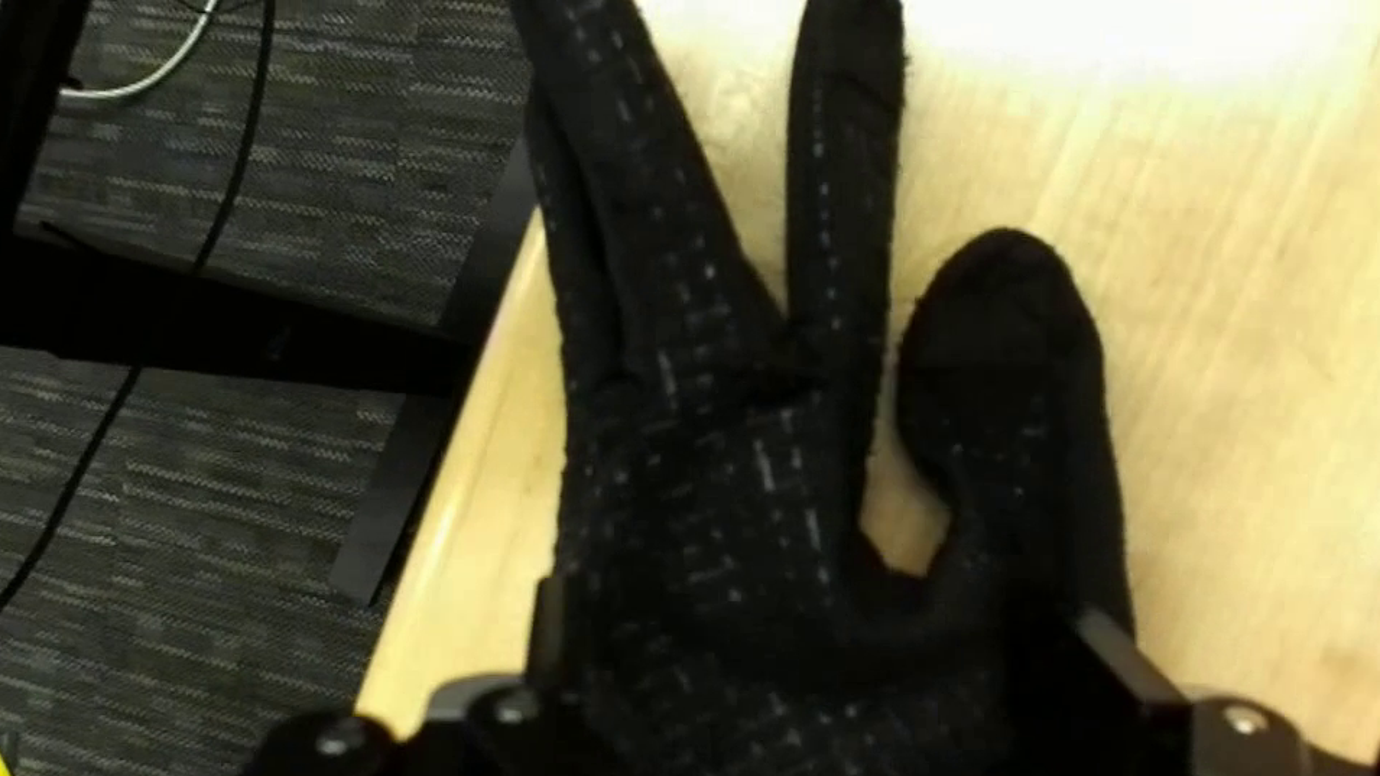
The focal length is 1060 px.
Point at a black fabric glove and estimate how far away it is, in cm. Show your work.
Location: (791, 669)
Edges: (567, 452), (1103, 410)
Size in the image = √((1103 − 567)² + (452 − 410)²) = 538 px
Actual size ≈ 8.7 cm
Distance = focal length × actual size / size in the image = 1060 × 8.7 / 538 = 17.1 cm
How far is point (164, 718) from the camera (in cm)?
135.9
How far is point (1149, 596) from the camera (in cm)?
18.3
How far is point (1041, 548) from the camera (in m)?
0.170
